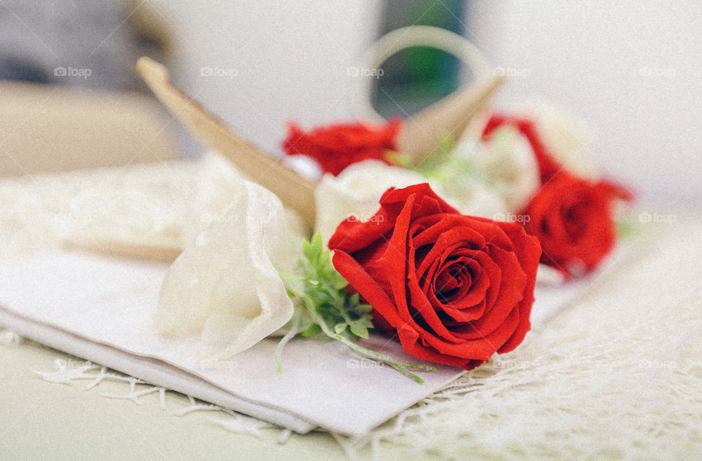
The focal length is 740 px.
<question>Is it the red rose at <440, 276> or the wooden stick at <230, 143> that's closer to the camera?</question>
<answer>red rose</answer>
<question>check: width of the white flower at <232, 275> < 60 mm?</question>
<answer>yes</answer>
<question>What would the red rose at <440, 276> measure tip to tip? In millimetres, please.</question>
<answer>52</answer>
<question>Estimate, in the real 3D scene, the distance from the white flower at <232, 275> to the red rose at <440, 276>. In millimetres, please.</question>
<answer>51</answer>
